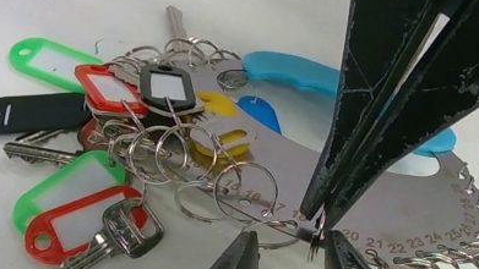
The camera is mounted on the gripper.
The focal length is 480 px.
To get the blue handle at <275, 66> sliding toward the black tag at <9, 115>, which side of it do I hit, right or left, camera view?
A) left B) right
B
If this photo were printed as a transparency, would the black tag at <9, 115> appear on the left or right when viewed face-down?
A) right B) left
A
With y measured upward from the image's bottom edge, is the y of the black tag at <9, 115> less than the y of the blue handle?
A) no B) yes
B
